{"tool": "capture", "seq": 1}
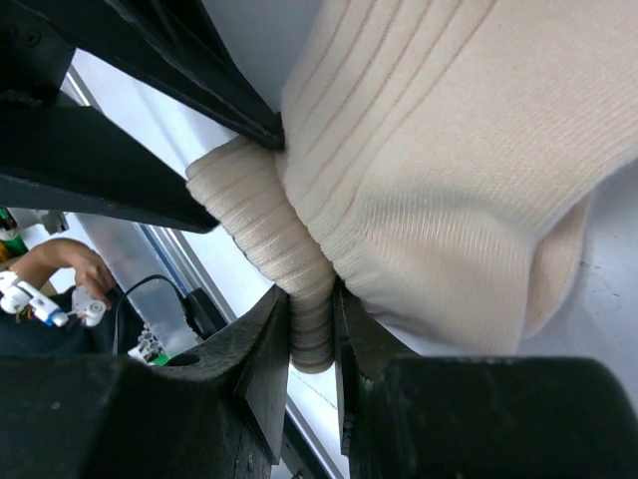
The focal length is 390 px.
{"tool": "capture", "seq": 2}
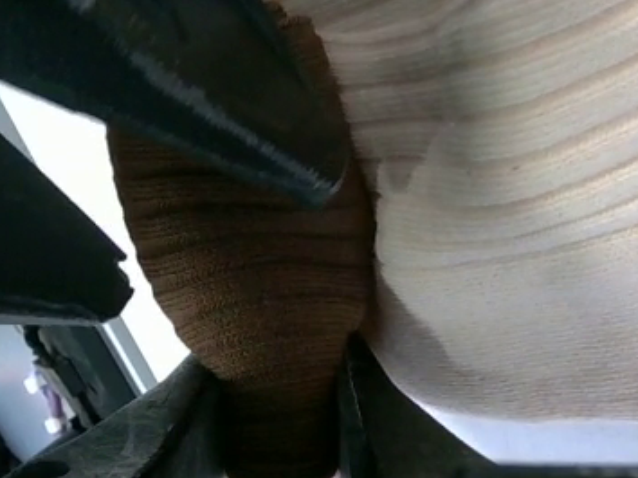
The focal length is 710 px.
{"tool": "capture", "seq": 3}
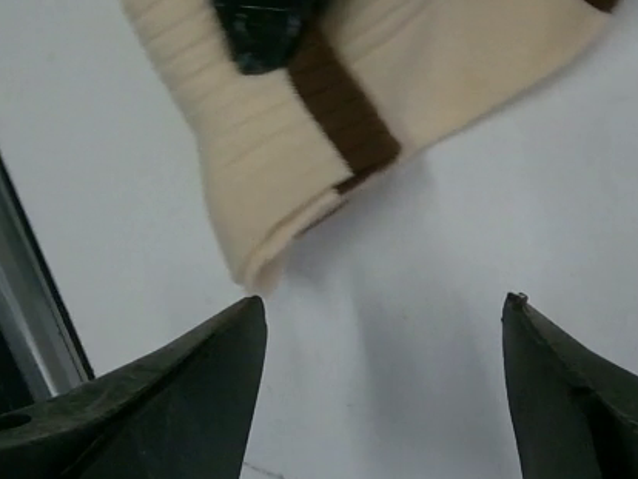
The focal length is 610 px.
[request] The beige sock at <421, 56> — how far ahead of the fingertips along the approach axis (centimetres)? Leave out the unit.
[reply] 8.1
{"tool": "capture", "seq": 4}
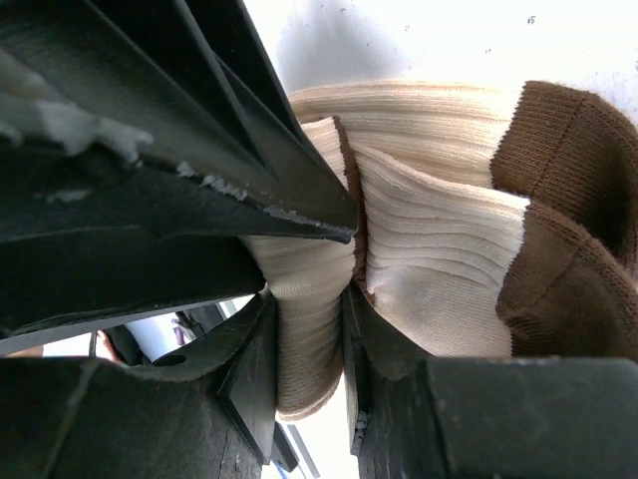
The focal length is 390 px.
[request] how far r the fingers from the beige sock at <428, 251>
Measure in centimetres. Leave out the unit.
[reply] 5.0
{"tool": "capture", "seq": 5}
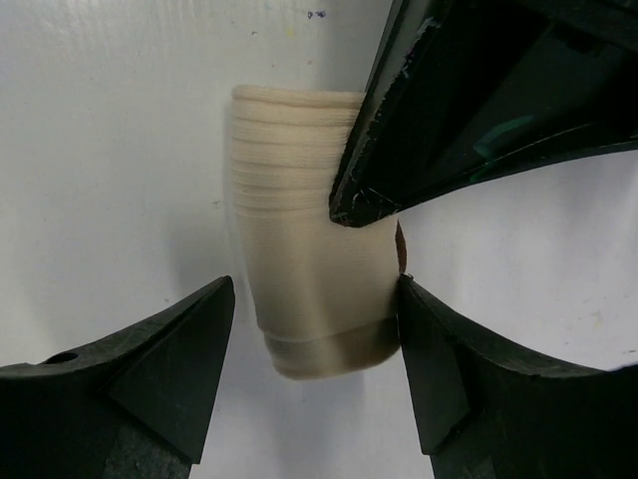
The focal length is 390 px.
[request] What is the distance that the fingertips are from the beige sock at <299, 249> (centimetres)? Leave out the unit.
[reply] 2.6
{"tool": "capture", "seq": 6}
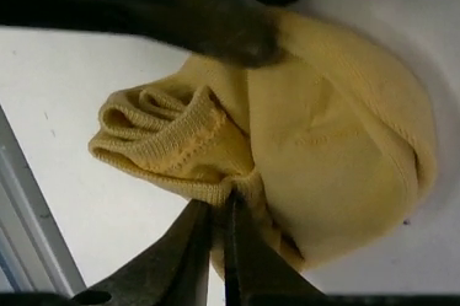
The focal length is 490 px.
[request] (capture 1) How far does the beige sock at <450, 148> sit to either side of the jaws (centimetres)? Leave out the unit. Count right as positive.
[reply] 3.2
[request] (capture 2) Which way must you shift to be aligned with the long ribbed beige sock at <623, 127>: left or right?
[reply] right
